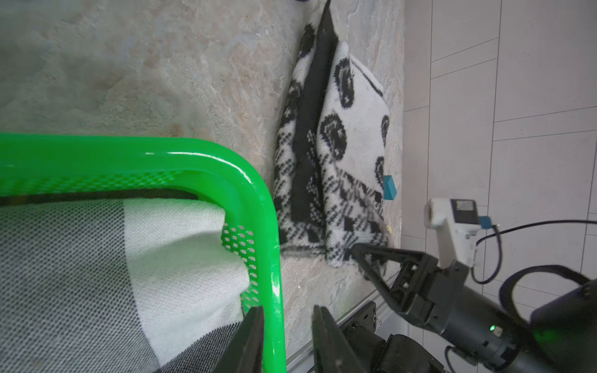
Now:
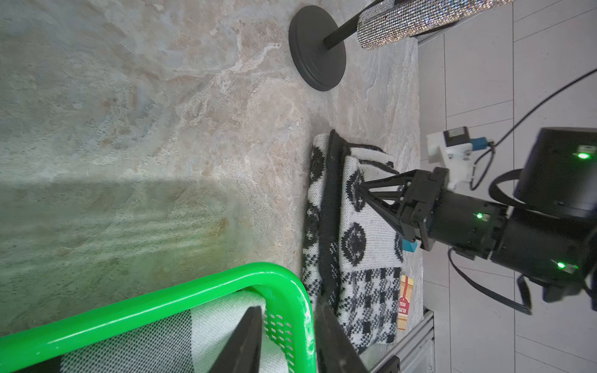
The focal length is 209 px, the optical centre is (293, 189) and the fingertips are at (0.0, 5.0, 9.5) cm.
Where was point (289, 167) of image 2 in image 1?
[258, 82]
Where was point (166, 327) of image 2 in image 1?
[86, 214]
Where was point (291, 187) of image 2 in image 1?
[260, 106]
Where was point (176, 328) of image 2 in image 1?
[101, 217]
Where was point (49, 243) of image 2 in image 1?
out of view
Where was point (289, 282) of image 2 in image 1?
[248, 176]
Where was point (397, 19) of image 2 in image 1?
out of view
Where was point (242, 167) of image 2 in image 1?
[198, 68]
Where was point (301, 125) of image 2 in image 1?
[272, 35]
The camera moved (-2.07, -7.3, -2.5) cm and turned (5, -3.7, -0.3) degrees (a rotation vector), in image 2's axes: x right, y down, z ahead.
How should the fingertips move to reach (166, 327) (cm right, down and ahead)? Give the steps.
Same point in image 1: (86, 214)
Lens distortion: small
Without the rotation = (86, 214) rotated by (-5, 3.7, 0.3) degrees = (108, 230)
Disparity in y = 230 - 327 = -97 px
Pixels from centre = 230 - 189 = 41 px
Depth = (focal length * move down - pixels from centre * move ahead) / disparity = (209 * (-7.3) - 41 * (-2.5)) / (-97) = (-1525.7 - (-102.5)) / (-97) = -1423.2 / (-97) = 14.7 cm
Right of the camera: about -9.0 cm
Down from the camera: about 9.1 cm
From the fingertips = (right, down, depth) - fingertips = (-9.0, 9.1, 14.7) - (0.0, 5.0, 9.5) = (-9.0, 4.1, 5.2) cm
Between the fingers? no
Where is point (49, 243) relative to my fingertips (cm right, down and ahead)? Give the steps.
Same point in image 1: out of view, so can't triangulate
Depth: about 16.1 cm
Right of the camera: about -18.9 cm
Down from the camera: about 3.9 cm
From the fingertips = (right, down, depth) - fingertips = (-18.9, 3.9, 16.1) - (0.0, 5.0, 9.5) = (-18.9, -1.1, 6.6) cm
Between the fingers? no
